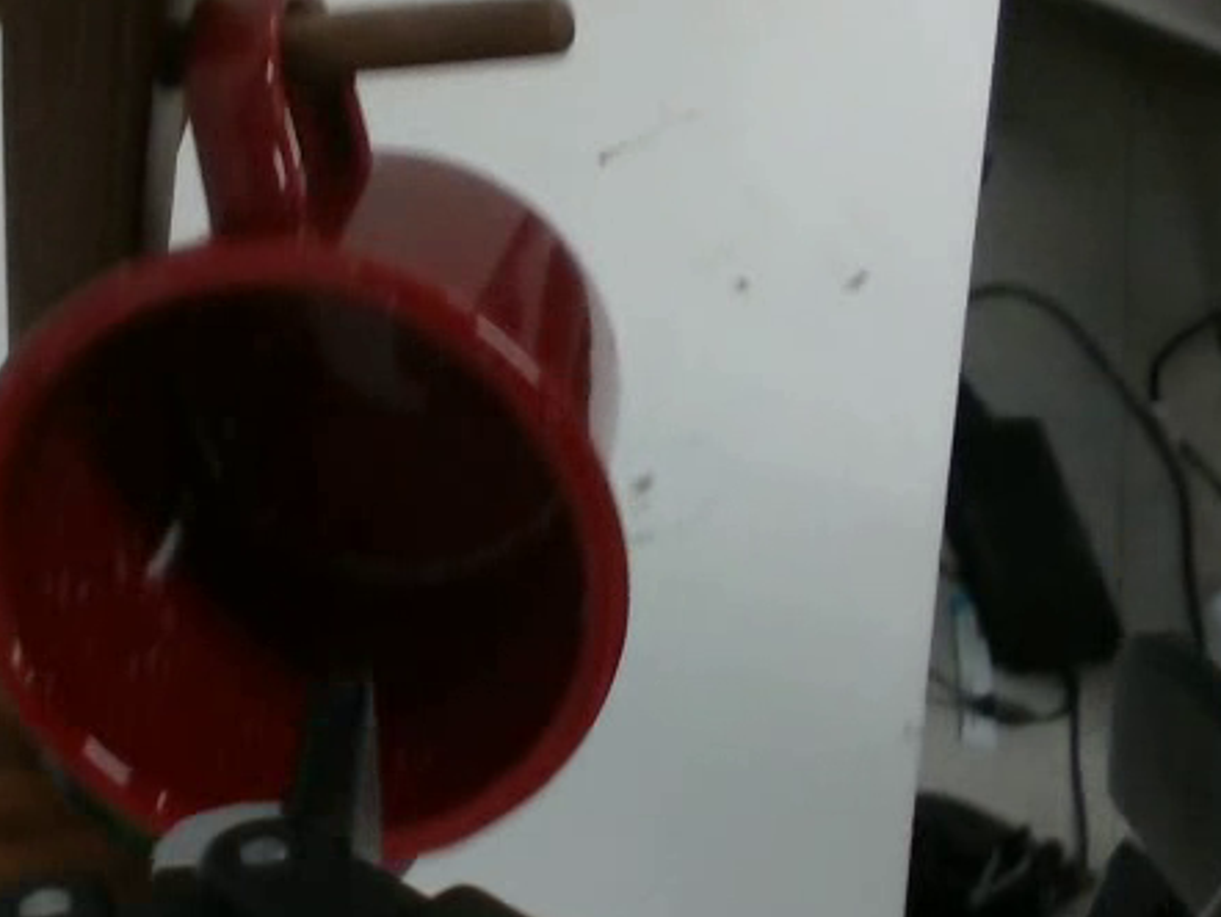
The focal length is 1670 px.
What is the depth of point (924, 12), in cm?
70.7
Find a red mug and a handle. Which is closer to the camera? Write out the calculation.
Red mug: at (291, 457), depth ≈ 30.2 cm
Handle: at (280, 139), depth ≈ 23.6 cm
Depths: 23.6 < 30.2
Answer: handle
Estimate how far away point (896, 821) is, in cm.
51.3
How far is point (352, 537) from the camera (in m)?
0.305
